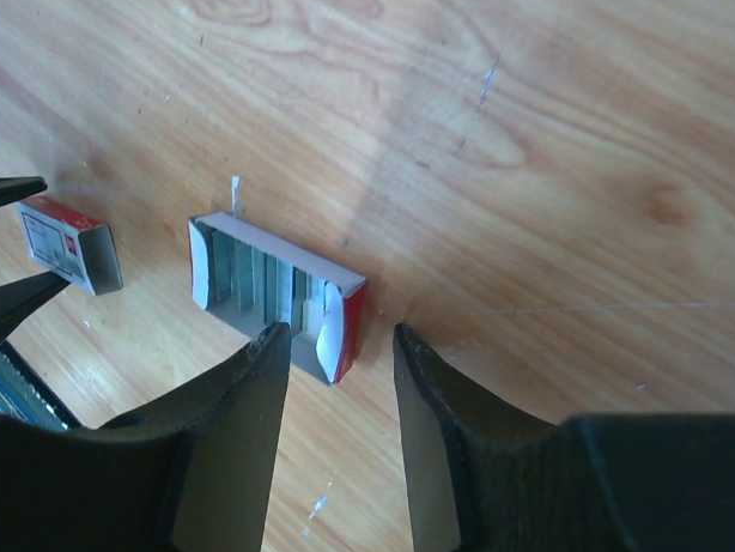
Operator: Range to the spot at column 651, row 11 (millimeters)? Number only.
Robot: 88
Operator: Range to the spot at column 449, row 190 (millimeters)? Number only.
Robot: 124
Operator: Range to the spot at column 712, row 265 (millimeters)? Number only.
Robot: 98
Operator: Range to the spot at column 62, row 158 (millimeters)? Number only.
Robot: 233
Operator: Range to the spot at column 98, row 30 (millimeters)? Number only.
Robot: 179
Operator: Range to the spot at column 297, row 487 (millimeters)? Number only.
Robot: 227
